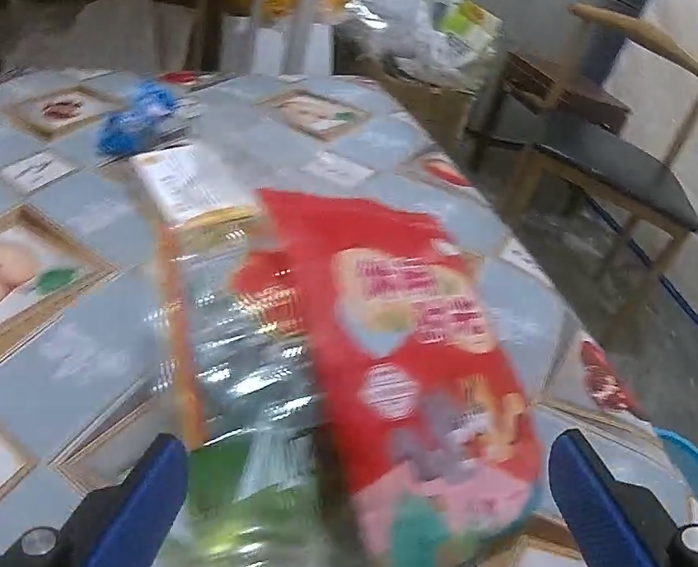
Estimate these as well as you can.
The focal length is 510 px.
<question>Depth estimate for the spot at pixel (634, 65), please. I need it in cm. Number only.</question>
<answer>151.4</answer>
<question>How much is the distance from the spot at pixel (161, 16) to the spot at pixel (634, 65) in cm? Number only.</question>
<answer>157.9</answer>
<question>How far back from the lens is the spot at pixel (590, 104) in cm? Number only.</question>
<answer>126.3</answer>
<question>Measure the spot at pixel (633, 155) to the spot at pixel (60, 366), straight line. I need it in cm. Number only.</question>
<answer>121.3</answer>
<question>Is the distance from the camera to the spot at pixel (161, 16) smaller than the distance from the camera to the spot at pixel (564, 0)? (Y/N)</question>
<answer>Y</answer>
